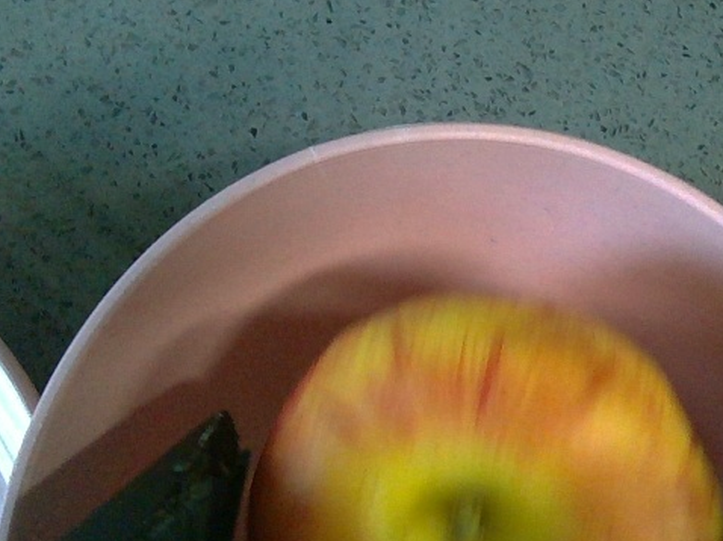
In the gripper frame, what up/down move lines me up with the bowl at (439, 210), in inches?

It's 1.0 in up.

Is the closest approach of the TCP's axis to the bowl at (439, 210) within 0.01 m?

No

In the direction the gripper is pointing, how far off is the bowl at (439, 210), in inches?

The bowl at (439, 210): 1.1 in.

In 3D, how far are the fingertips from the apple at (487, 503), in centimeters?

Estimated at 2.8 cm.

